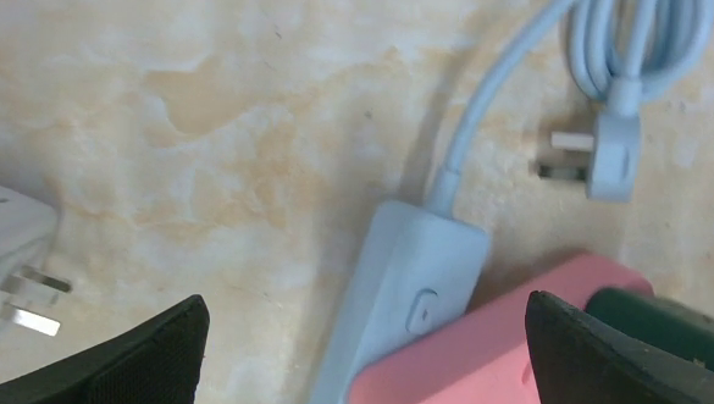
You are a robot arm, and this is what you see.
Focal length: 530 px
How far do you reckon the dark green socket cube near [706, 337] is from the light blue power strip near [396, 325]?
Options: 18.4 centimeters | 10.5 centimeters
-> 10.5 centimeters
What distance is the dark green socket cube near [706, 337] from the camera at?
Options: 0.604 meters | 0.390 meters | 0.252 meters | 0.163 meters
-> 0.163 meters
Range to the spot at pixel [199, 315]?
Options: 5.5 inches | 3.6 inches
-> 5.5 inches
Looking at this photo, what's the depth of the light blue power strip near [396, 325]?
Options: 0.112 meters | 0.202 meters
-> 0.202 meters
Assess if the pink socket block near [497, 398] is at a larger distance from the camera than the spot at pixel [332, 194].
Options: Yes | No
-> No
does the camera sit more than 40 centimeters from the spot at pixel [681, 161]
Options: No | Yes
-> No
